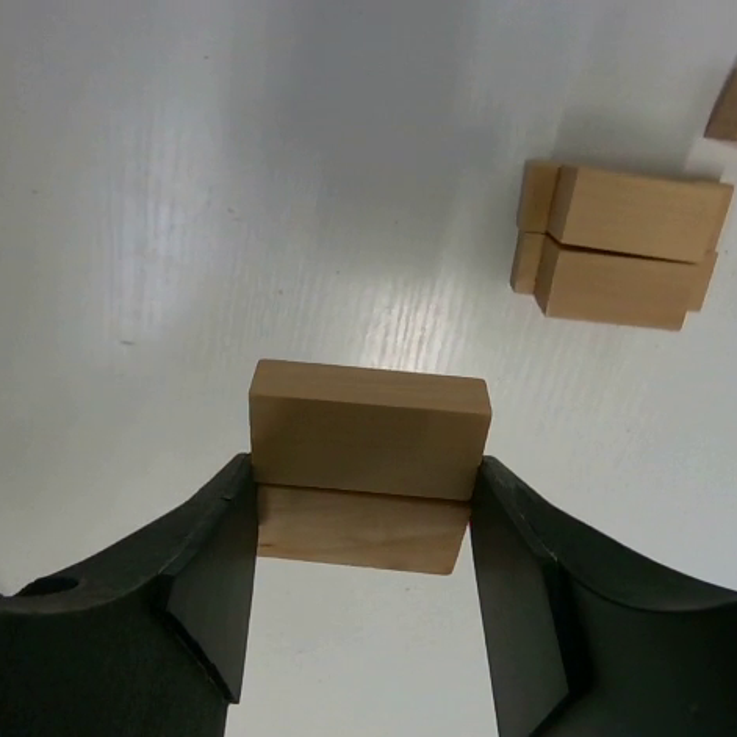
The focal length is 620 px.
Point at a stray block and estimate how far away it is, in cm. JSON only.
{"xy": [653, 218], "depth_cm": 20.5}
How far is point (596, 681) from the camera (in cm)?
6.7
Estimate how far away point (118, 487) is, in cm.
30.7
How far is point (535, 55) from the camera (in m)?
0.22
